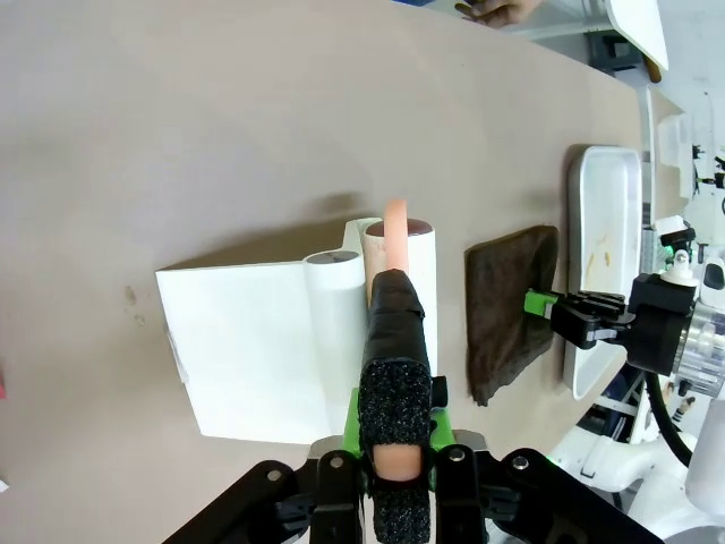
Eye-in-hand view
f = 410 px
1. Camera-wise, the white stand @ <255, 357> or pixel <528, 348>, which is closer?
The white stand @ <255, 357>, it seems.
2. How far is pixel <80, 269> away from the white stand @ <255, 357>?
That's roughly 10.1 centimetres.
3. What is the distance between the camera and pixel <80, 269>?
I'd say 17.1 centimetres.
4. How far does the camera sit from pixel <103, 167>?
I'd estimate 17.0 centimetres.
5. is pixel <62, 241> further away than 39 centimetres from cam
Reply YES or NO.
NO
